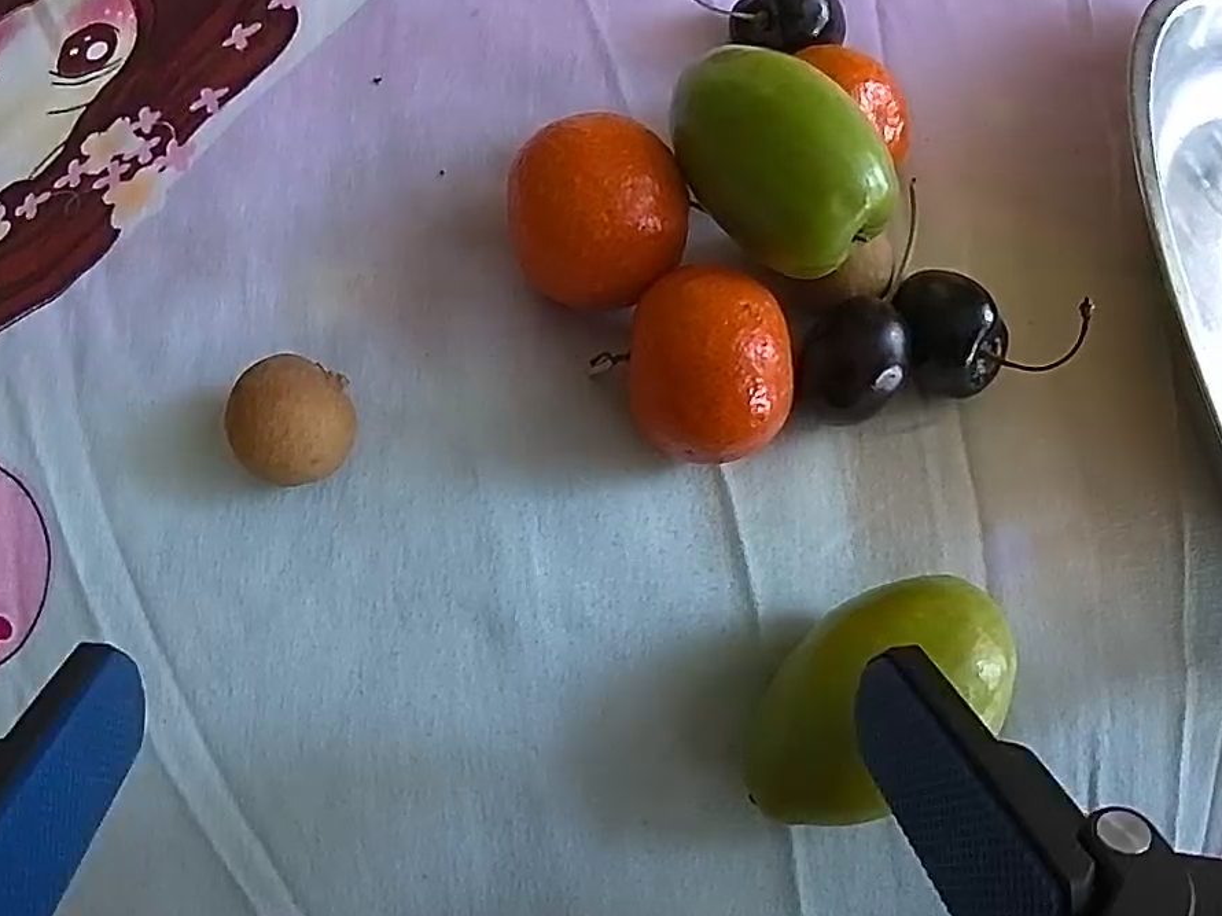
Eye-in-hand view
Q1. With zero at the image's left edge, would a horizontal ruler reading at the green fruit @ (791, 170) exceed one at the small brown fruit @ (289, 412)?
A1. yes

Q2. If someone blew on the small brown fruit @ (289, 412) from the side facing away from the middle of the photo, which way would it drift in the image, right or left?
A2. right

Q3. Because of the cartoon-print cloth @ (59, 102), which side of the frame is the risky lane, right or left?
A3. left

